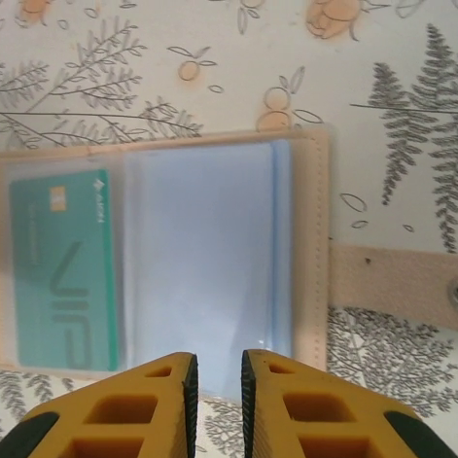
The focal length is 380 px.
1. Swinging the camera right or left would put the card holder at (158, 256) farther from the centre of view. Which is it?
right
2. If someone accidentally deleted half the image and the part of the card holder at (158, 256) survived, which half went, left or right?
right
3. After a horizontal flip of this frame, like a selfie preview, where would the teal credit card at (61, 270) appear: left or right?
right
